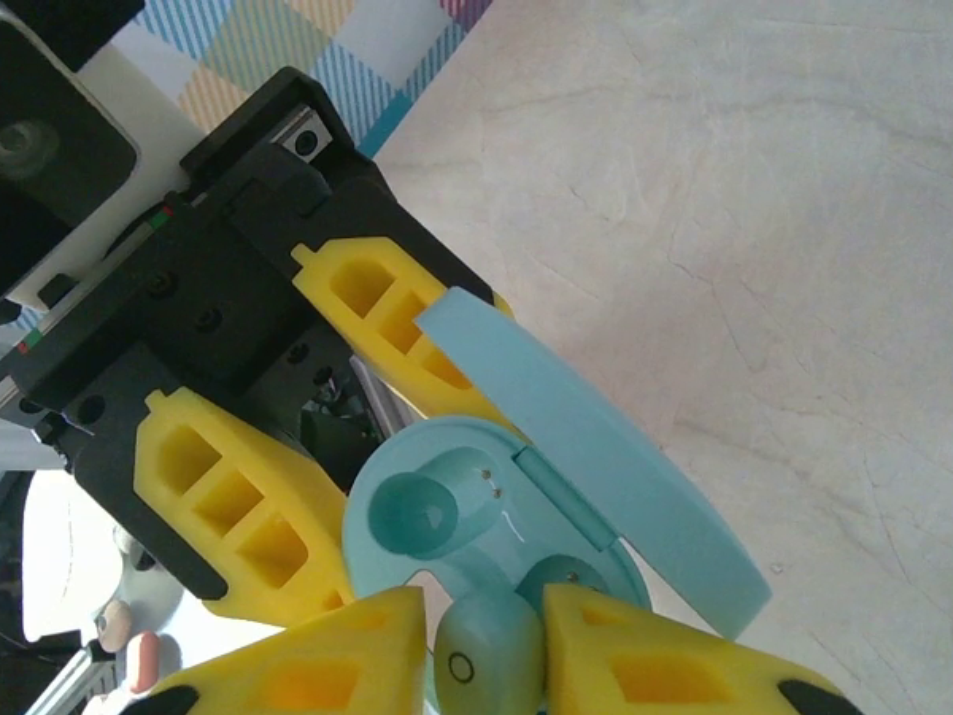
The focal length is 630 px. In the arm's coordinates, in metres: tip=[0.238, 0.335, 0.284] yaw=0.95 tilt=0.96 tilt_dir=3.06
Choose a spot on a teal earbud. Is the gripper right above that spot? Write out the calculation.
Teal earbud: at (490, 660)
Going straight down, the gripper lands at: (483, 618)
Offset right in the picture: about 0.008 m
Offset up in the picture: about -0.004 m
Picture right, in the arm's axes = (cos(yaw), sin(yaw)) = (cos(0.95), sin(0.95)) = (0.582, 0.813)
Picture up, in the arm's axes = (-sin(yaw), cos(yaw)) = (-0.813, 0.582)
Move = offset right * picture right + offset up * picture up = 0.008 * (0.582, 0.813) + (-0.004) * (-0.813, 0.582) = (0.008, 0.004) m
New position = tip + move = (0.238, 0.335) + (0.008, 0.004) = (0.246, 0.339) m
Length of the move = sqrt(0.008^2 + 0.004^2) = 0.009 m
Lined up (within 0.02 m)? 0.009 < 0.02, so yes
